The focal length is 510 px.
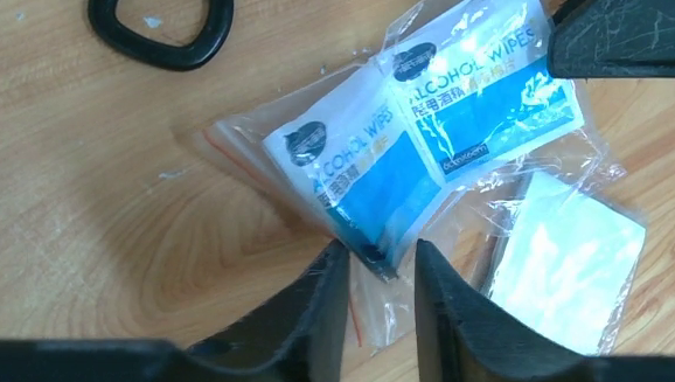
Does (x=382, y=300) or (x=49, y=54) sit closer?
(x=49, y=54)

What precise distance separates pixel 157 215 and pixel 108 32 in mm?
48

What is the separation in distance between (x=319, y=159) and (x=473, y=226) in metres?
0.077

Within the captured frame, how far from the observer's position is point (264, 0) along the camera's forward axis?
14.5 centimetres

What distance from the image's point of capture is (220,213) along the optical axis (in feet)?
0.481

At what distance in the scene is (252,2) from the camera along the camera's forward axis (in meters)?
0.144

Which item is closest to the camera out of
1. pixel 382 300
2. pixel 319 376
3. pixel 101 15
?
pixel 319 376

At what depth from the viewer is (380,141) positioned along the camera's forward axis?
0.139 m

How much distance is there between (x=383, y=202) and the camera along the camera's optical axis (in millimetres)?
138

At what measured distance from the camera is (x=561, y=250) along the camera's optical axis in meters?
0.183

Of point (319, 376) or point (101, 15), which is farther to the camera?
point (101, 15)

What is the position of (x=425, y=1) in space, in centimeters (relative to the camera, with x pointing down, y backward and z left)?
(-6.1, -16.1, -2.9)

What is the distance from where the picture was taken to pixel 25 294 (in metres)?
0.132

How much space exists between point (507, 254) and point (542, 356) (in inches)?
4.46

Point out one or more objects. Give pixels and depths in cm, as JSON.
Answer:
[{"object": "flat white packet", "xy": [564, 263], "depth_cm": 18.4}]

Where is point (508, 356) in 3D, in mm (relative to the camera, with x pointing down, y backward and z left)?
(23, -68, -24)

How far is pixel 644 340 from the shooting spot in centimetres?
21.9

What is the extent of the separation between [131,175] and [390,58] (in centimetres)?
7.8
